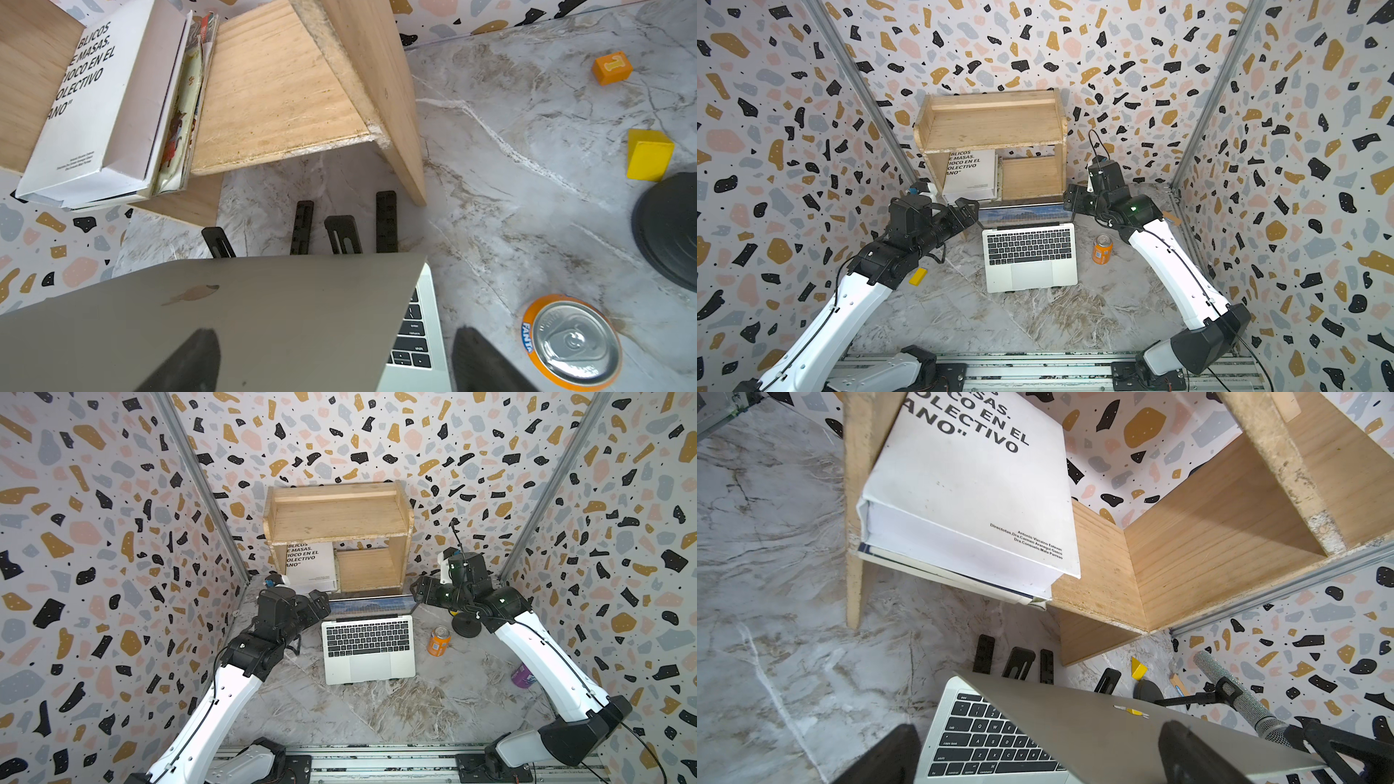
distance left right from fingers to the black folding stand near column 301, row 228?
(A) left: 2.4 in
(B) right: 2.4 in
A
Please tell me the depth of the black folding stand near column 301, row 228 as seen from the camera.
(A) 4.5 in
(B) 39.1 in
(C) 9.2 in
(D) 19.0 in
D
